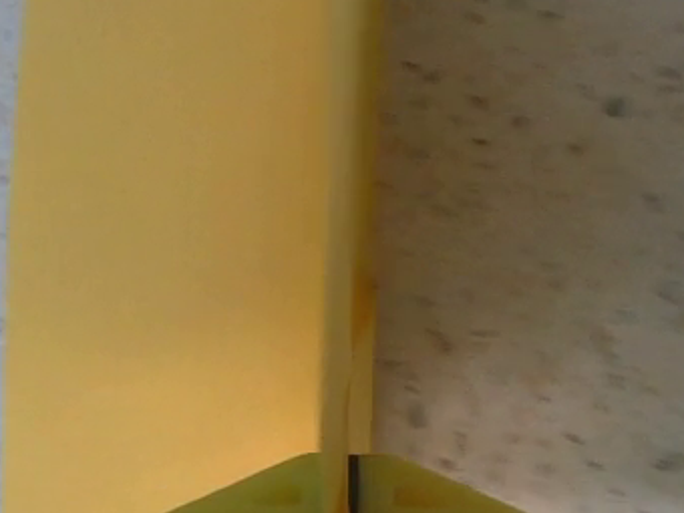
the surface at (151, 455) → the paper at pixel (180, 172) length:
68 mm
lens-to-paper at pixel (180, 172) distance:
169 mm
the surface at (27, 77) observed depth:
203 mm
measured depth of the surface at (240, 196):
159 mm
